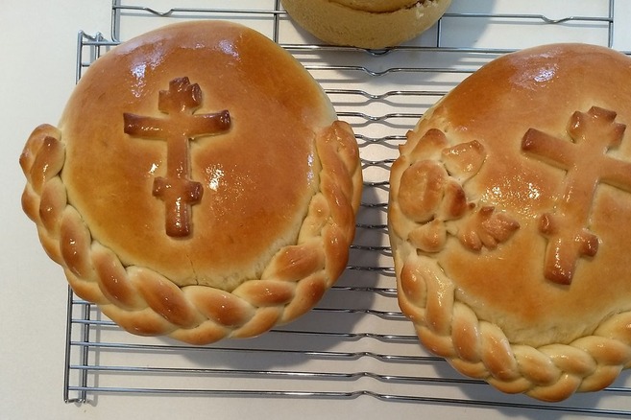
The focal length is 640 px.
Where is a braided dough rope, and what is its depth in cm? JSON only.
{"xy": [199, 302], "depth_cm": 41.9}
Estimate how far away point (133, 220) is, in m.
0.42
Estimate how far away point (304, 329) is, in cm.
54.4
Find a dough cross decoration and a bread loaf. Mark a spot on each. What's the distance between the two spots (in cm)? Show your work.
Dough cross decoration: at (580, 185), depth ~ 40.7 cm
Bread loaf: at (553, 217), depth ~ 40.3 cm
Difference across the image ~ 2.7 cm
Depth difference = 40.7 - 40.3 = 0.4 cm
Total distance = sqrt(difference across the image**2 + depth difference**2) = sqrt(2.7**2 + 0.4**2) = 2.7 cm
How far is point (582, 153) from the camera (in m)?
0.41
